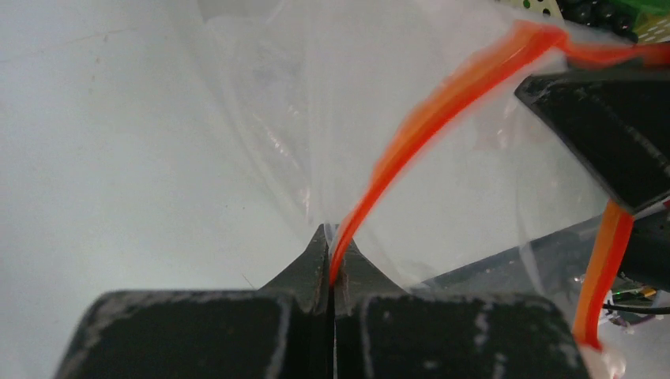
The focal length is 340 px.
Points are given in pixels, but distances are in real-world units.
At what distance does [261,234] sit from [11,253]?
0.208 meters

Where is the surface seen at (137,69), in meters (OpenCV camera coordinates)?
(-0.174, -0.105, 0.292)

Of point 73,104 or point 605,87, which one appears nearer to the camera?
point 605,87

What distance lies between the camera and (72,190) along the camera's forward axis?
0.292m

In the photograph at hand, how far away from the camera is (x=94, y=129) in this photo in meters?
0.290

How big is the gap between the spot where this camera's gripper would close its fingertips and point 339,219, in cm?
20.1

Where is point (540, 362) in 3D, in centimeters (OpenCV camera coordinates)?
(1.8, 1.5, 3.0)

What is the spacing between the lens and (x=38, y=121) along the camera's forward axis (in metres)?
0.280

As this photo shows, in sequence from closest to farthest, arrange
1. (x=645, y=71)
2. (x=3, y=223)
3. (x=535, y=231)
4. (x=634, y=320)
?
(x=645, y=71) → (x=3, y=223) → (x=535, y=231) → (x=634, y=320)

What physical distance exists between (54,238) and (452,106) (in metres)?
0.399

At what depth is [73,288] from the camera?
0.987 feet

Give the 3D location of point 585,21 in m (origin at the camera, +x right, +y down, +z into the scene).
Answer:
(0.240, -0.163, 0.325)

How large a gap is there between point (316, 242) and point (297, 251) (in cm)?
22.9

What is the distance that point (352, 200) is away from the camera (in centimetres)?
35.1

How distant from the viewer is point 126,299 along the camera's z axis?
0.111ft

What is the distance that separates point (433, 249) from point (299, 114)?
207mm

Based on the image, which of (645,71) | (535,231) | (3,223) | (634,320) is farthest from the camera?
(634,320)

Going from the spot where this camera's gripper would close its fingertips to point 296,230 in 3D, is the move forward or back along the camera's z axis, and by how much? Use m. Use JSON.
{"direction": "forward", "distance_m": 0.192}

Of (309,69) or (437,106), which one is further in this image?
(437,106)

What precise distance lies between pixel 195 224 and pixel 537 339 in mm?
325

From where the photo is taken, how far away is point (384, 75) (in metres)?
0.342

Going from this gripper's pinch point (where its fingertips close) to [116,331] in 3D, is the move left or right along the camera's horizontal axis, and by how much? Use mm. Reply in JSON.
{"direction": "left", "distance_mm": 19}

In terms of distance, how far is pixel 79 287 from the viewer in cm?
30.2

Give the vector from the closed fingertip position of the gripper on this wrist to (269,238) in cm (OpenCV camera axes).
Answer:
(-6.5, 2.9, 18.7)

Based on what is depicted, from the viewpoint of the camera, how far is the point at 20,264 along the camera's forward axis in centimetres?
28.9

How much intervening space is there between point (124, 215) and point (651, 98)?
0.367 m

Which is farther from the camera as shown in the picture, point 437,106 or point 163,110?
point 437,106
